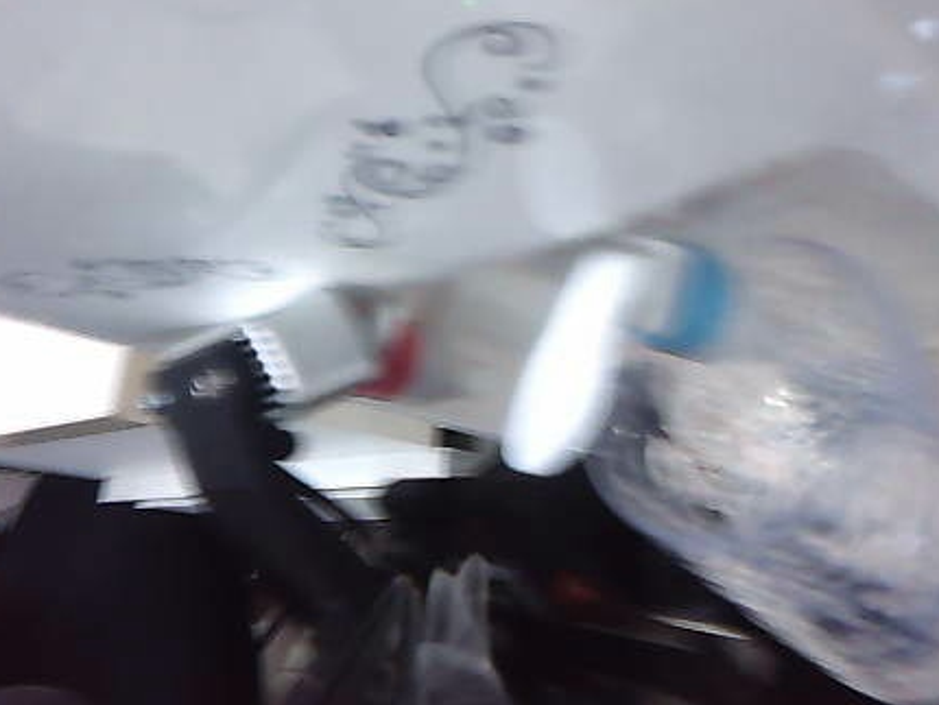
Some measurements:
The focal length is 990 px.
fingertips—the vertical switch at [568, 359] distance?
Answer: approximately 10.7 centimeters
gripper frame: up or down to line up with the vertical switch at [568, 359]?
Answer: down
